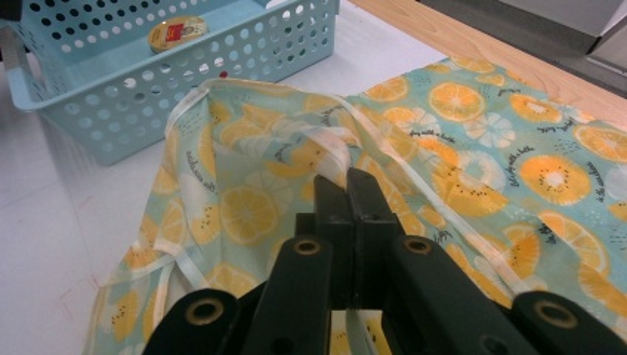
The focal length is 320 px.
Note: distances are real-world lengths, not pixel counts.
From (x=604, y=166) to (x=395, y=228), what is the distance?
0.273 m

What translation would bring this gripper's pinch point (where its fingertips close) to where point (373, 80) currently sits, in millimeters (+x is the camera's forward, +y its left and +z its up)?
(230, -56, 109)

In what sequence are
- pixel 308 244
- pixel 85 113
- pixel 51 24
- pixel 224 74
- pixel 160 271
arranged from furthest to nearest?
pixel 51 24
pixel 224 74
pixel 85 113
pixel 160 271
pixel 308 244

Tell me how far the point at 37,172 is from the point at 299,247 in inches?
13.42

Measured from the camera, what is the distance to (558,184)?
0.250m

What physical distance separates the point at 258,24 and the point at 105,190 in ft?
0.650

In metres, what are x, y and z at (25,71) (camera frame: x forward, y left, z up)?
(0.262, 0.235, 0.086)

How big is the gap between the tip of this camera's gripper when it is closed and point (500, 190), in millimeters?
195

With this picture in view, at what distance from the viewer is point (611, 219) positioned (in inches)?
9.04

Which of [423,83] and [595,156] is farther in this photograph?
[423,83]

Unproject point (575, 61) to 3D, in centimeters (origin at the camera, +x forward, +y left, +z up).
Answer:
(127.8, -105.3, 46.3)

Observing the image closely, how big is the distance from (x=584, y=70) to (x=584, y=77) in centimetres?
4.5

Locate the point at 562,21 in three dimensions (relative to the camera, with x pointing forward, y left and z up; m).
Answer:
(1.301, -1.018, 0.634)

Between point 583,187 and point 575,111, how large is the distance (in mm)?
94

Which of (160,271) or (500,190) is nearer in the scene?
(160,271)

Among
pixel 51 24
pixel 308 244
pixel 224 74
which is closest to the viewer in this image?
pixel 308 244

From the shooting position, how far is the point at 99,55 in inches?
15.56

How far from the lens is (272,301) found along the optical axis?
56 mm

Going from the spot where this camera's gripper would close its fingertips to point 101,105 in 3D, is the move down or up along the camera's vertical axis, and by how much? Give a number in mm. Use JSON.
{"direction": "up", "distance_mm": 62}

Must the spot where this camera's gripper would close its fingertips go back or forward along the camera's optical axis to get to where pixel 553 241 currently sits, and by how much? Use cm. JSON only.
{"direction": "forward", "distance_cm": 10.1}

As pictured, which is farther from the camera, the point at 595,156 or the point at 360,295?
the point at 595,156

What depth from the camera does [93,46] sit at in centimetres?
38.9

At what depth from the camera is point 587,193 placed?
24.3 cm

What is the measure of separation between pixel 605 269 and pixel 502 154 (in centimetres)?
10.5

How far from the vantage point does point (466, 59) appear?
34.7 centimetres

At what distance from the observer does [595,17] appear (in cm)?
121.9

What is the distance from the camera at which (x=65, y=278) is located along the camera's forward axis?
23.6 cm
